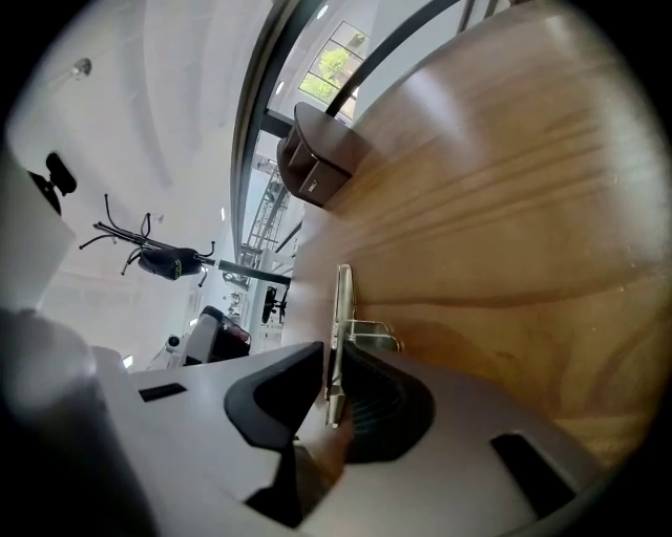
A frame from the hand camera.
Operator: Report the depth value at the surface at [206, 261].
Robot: 24.5 inches
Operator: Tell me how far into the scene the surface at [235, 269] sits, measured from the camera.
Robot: 27.7 inches
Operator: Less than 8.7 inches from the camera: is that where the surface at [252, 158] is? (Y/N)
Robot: N
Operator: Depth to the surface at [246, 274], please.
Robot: 28.8 inches
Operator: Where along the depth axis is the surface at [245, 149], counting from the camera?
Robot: 17.4 inches
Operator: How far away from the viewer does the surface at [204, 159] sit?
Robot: 142.2 inches
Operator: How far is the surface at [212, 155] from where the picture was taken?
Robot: 150.7 inches
